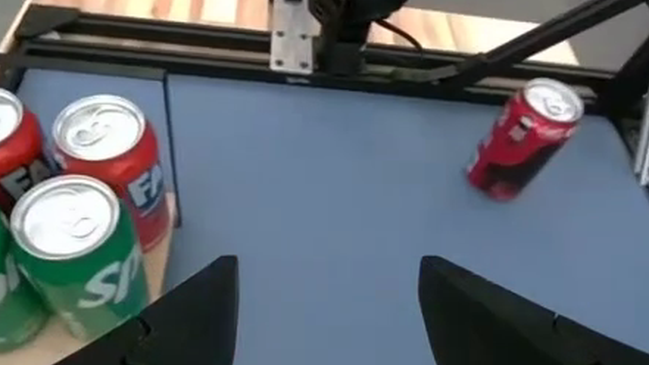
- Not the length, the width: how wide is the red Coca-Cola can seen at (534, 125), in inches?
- The red Coca-Cola can seen at (534, 125) measures 2.4 inches across.
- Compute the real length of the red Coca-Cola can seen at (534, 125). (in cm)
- From one end to the other, the red Coca-Cola can seen at (534, 125) is roughly 12.8 centimetres.
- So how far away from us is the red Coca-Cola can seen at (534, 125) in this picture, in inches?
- Relative to the camera, the red Coca-Cola can seen at (534, 125) sits at a depth of 17.1 inches.
